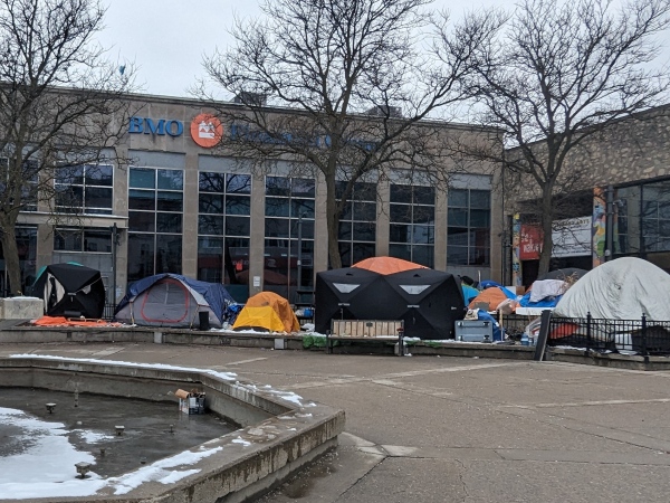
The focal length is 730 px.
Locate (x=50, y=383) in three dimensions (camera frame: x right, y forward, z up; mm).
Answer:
(-4751, 11946, -2213)

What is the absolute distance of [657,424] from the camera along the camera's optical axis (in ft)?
29.9

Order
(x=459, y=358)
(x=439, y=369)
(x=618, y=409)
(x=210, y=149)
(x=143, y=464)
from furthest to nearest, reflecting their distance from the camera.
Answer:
(x=210, y=149) → (x=459, y=358) → (x=439, y=369) → (x=618, y=409) → (x=143, y=464)

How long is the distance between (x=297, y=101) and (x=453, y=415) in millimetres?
17071

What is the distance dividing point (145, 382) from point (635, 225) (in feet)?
100

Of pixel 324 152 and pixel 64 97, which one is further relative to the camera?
pixel 64 97

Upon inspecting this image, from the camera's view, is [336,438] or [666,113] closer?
[336,438]

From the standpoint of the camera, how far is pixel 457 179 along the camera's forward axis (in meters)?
42.7

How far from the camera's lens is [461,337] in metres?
20.2

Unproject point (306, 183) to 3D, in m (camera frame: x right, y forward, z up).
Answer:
(-1.49, 37.85, 3.52)

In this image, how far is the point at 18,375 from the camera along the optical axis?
12.0 meters

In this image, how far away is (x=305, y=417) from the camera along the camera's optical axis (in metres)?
6.78

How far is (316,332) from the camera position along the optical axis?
21.6 m

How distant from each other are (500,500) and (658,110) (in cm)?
2950

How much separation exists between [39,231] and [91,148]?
10.8m

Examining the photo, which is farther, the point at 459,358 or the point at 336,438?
the point at 459,358

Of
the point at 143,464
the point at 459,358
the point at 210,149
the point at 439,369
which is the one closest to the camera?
the point at 143,464

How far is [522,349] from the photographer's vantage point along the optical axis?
18233 mm

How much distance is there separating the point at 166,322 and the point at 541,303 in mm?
12693

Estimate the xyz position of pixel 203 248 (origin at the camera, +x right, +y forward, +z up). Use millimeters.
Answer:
(-6909, 37956, 147)

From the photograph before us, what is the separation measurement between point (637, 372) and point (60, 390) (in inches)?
446

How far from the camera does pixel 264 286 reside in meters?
38.8

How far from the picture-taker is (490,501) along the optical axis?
551 centimetres
